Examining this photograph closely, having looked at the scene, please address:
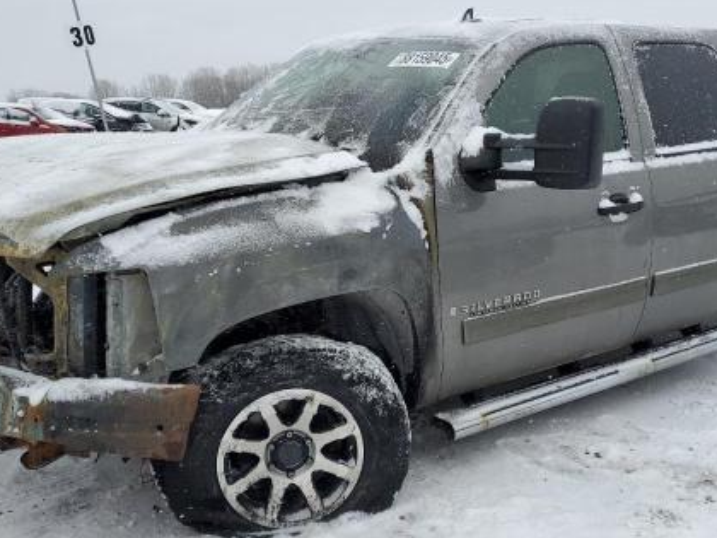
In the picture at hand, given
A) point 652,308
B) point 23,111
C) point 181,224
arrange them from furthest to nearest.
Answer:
point 23,111 → point 652,308 → point 181,224

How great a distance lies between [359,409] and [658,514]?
3.76ft

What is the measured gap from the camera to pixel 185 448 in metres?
2.74

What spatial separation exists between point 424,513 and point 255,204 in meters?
1.26

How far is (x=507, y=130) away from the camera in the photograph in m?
3.46

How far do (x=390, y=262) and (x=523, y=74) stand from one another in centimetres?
102

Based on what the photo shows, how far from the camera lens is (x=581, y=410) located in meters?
4.11

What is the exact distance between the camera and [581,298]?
3586 mm

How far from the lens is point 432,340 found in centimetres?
323

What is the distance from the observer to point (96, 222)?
8.44 ft

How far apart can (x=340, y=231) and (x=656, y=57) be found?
190 cm

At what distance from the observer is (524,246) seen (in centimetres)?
337

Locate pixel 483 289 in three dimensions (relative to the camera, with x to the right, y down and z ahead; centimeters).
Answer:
(46, 8, 329)

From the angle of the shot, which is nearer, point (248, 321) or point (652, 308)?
point (248, 321)

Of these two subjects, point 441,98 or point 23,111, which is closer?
point 441,98

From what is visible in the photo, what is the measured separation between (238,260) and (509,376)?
136 cm

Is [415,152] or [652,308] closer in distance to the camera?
[415,152]

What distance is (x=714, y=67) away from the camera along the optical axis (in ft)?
13.9

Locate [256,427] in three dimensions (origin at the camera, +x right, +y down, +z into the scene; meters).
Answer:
(-0.33, 0.52, 2.94)

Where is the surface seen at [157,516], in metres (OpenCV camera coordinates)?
(-0.72, 0.89, 3.20)

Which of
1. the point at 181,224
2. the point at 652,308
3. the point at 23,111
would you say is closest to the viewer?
the point at 181,224

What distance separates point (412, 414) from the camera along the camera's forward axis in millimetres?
3887

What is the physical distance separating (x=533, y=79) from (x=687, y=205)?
0.94 meters
